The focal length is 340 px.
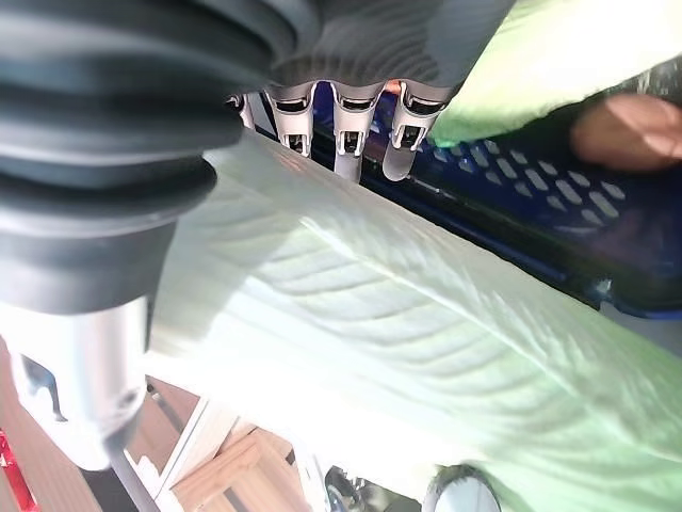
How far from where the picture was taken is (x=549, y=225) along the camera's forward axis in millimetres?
276

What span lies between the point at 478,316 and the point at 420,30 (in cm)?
6.9

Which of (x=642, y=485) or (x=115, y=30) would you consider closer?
(x=115, y=30)

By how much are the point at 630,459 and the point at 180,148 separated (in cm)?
13.2

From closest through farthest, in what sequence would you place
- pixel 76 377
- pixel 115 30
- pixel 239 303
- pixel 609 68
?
pixel 115 30
pixel 76 377
pixel 239 303
pixel 609 68

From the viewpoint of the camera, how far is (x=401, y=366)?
0.294 ft

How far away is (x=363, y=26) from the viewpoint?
0.065 m

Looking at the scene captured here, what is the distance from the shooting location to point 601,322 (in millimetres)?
110

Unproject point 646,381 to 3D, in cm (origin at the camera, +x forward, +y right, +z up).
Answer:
(9.8, 9.4, -3.2)

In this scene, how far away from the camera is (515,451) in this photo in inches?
3.63

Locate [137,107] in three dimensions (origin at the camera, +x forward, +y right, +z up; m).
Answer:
(0.044, -0.024, 0.021)

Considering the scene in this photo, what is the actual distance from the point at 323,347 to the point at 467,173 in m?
0.293

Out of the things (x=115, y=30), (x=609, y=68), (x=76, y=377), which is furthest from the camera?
(x=609, y=68)

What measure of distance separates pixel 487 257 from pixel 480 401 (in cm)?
4.6

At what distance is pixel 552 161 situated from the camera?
0.306 metres

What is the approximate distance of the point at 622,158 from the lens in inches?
10.52

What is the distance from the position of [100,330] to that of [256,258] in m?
0.038

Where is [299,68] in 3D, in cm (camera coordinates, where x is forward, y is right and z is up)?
(7.9, -0.5, 4.7)

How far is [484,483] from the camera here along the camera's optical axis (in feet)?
0.313

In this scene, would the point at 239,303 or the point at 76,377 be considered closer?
the point at 76,377

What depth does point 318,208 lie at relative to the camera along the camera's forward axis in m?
0.095

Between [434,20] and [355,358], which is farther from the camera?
[355,358]

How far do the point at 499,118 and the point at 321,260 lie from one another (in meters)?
0.281
